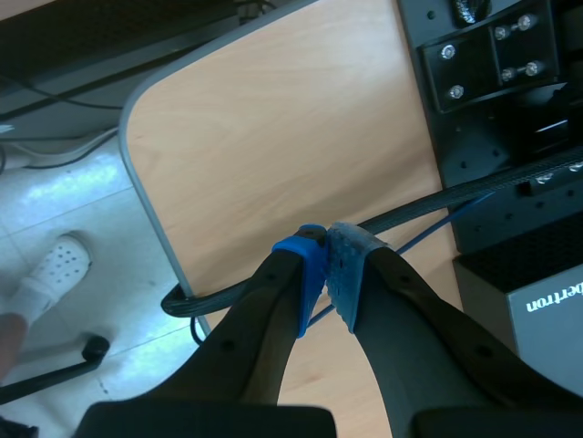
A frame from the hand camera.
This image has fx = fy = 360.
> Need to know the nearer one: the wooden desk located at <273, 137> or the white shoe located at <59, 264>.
wooden desk
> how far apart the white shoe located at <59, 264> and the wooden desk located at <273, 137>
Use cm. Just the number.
98.3
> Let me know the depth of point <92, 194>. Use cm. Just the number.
103.0
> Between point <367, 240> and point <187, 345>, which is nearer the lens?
point <367, 240>
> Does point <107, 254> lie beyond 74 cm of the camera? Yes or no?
Yes.
